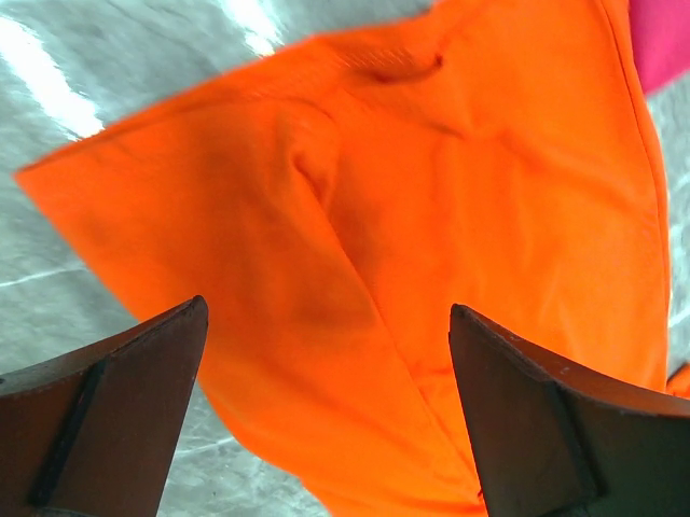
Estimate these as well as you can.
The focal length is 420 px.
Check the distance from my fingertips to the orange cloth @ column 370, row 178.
8.5 centimetres

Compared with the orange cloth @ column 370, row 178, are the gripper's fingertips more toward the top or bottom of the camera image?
bottom

